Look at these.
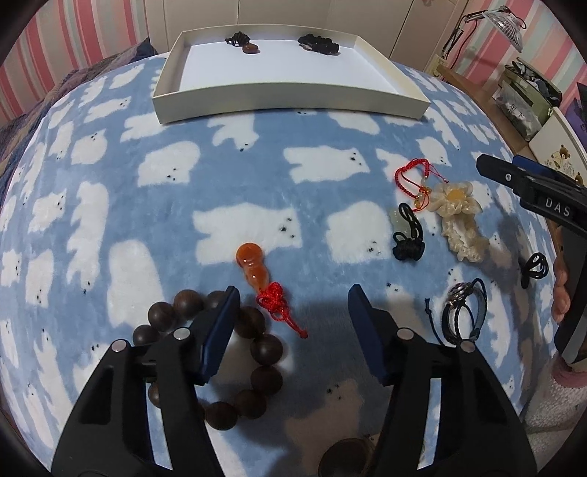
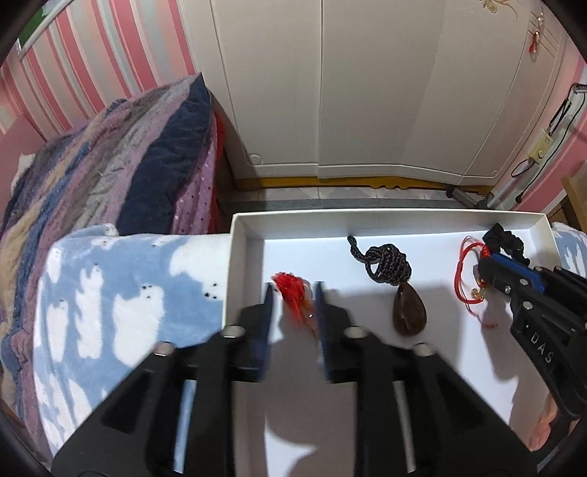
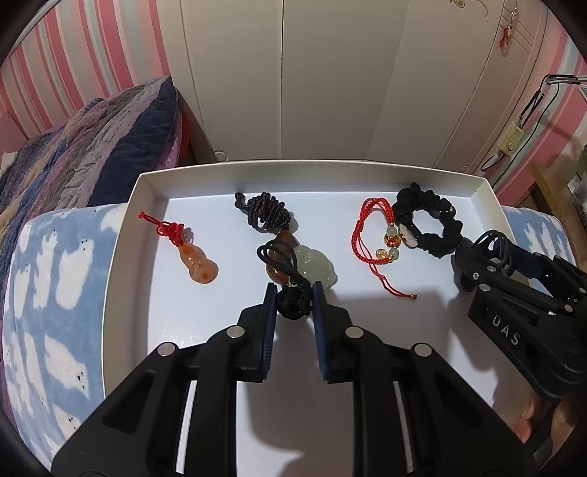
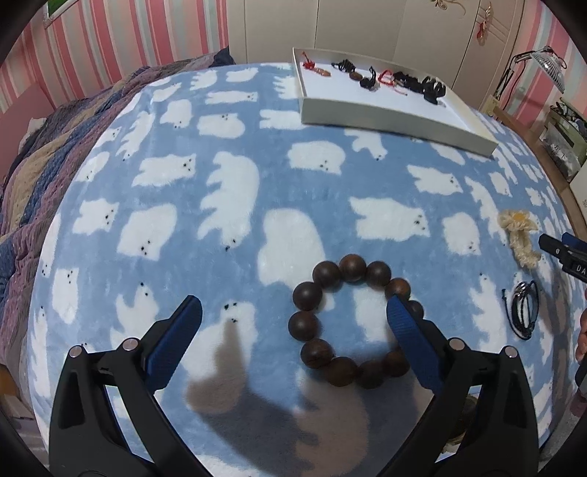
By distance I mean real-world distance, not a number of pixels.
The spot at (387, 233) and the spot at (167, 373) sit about 17.7 cm from each other.
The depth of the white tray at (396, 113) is 21.8 cm.
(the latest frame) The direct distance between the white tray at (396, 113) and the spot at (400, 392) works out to 27.4 cm.
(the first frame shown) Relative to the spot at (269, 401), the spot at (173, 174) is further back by 5.0 cm.
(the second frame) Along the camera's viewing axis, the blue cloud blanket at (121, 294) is 14.3 cm out.
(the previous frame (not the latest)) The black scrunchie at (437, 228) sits 17.3 cm from the camera.
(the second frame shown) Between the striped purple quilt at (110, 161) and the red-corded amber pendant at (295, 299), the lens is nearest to the red-corded amber pendant.
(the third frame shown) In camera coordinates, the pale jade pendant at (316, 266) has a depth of 14.7 cm.
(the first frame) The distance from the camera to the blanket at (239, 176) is 17.0 cm.
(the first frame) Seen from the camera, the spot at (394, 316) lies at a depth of 14.5 cm.
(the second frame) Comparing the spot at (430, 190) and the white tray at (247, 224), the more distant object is the spot at (430, 190).
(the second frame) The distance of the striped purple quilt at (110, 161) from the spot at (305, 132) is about 74.1 cm.
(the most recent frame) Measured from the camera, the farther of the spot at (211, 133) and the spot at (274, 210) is the spot at (211, 133).
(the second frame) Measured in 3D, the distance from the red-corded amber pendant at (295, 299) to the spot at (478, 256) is 16.4 cm.
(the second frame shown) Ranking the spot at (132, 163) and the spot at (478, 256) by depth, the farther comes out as the spot at (132, 163).
